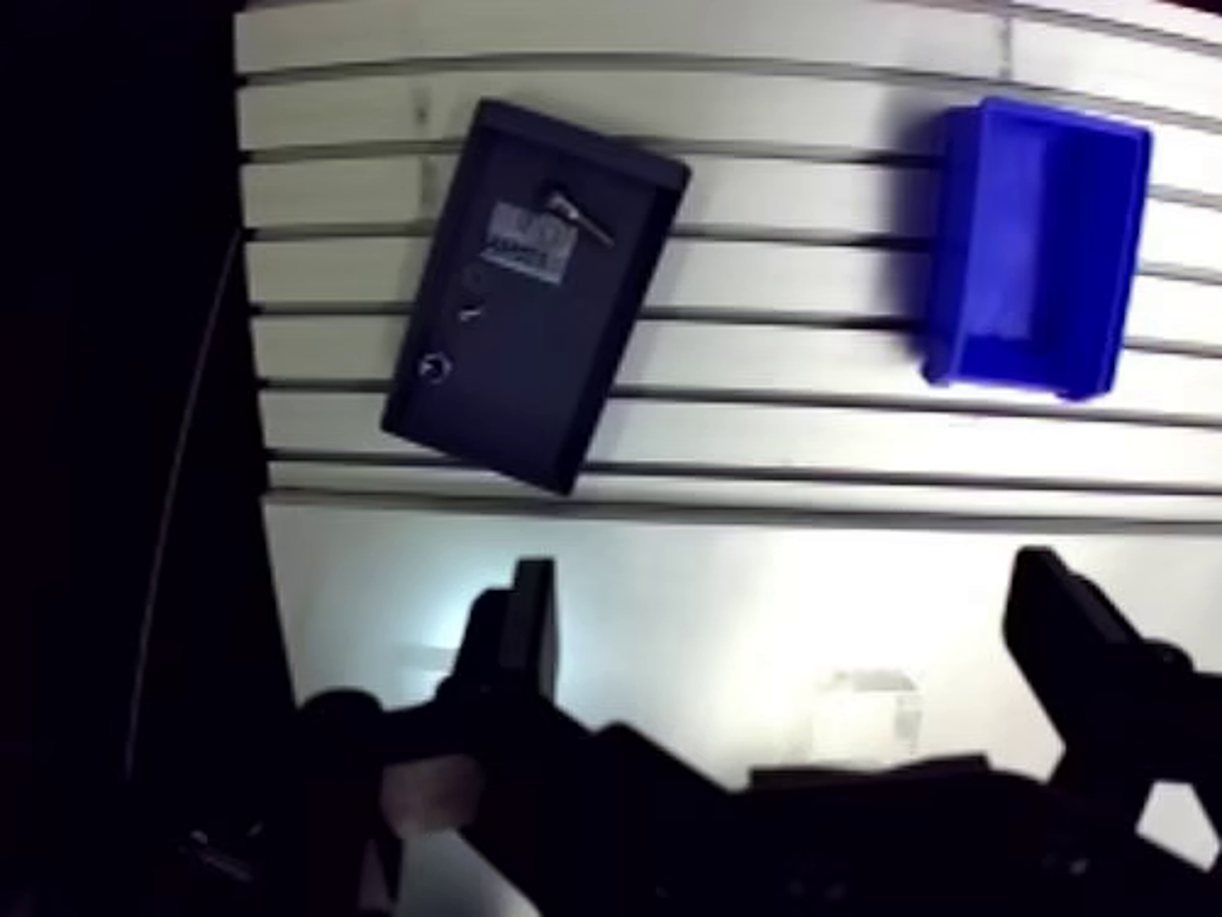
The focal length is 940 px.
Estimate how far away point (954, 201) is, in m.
0.483
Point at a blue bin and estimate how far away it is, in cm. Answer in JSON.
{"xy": [1045, 164], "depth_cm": 50.3}
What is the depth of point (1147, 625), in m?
0.595
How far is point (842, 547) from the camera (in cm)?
58.9
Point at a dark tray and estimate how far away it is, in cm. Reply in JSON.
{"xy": [532, 291], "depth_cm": 54.8}
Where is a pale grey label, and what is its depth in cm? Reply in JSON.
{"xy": [528, 237], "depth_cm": 53.6}
